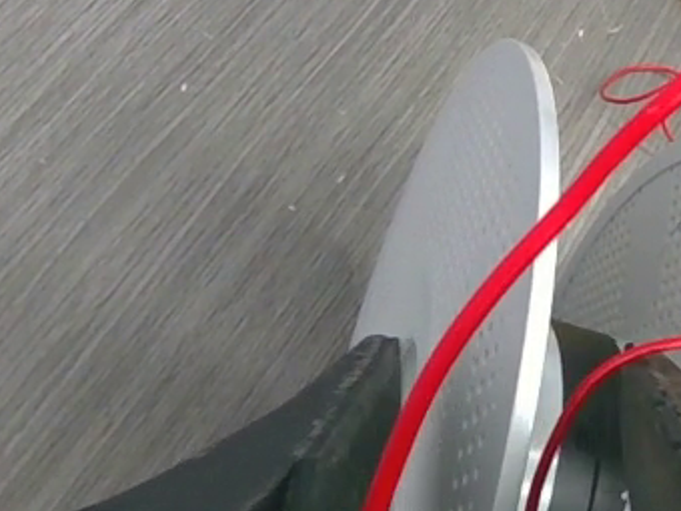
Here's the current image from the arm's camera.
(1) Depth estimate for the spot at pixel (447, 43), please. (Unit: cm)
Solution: 35.3 cm.
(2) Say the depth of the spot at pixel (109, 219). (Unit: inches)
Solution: 12.4 in.
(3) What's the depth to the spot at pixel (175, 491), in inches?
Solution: 3.4 in.
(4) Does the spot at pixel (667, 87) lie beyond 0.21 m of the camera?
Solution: No.
